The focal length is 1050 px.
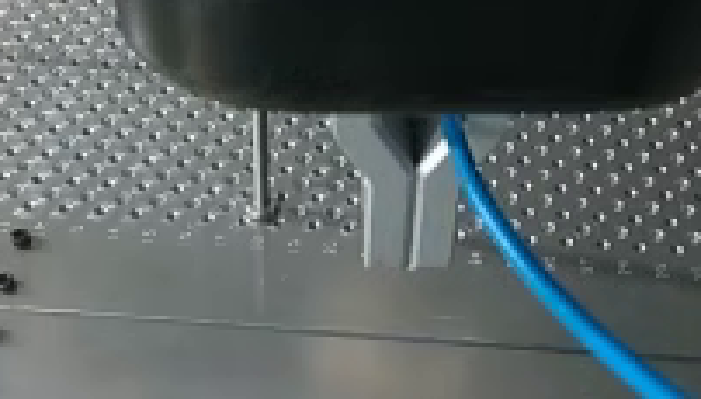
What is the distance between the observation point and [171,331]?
537 mm

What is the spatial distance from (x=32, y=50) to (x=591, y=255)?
0.370 metres

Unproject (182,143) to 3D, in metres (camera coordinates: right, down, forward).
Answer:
(-0.100, -0.033, 0.623)

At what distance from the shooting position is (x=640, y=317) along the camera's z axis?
55.7 cm

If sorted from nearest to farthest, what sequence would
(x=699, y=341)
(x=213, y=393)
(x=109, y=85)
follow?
(x=213, y=393)
(x=699, y=341)
(x=109, y=85)

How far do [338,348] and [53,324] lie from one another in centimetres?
14.5

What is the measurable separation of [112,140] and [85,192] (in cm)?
4.3

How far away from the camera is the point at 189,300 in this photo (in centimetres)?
55.0

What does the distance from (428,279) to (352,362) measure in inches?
2.60

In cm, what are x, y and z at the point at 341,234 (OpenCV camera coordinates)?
(-0.5, 1.9, 58.3)

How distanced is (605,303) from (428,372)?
0.347 feet

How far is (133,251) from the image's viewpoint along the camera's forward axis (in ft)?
1.869

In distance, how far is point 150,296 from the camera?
55.1 centimetres

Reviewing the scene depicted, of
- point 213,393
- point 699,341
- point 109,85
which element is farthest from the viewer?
point 109,85

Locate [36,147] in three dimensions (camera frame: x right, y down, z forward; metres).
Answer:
(-0.185, -0.031, 0.616)

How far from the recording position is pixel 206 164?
0.614 m

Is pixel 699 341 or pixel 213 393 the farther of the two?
pixel 699 341

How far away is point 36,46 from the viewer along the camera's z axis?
674mm

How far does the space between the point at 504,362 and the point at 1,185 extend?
0.296m

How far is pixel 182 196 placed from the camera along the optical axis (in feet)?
1.960

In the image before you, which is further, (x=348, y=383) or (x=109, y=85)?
(x=109, y=85)

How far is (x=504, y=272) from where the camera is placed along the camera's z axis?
0.572 metres
